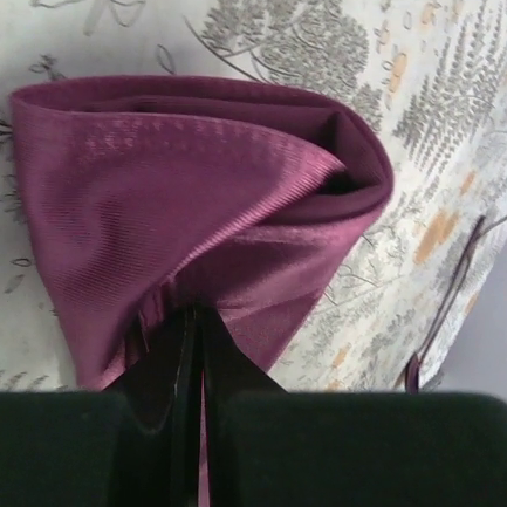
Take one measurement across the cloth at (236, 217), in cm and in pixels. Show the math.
Real span ≈ 8.5 cm
Endpoints: (32, 238), (385, 202)
Span in the image = √((385 - 32)² + (238 - 202)²) = 355 px
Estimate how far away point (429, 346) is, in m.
0.57
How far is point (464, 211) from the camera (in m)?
0.42
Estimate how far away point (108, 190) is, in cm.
10.7
